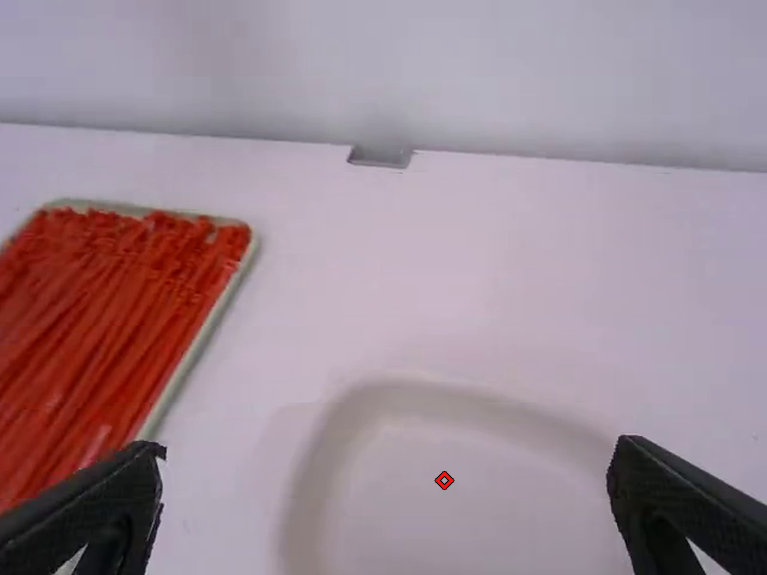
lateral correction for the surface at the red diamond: right
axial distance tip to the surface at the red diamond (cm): 13
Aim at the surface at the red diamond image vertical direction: down
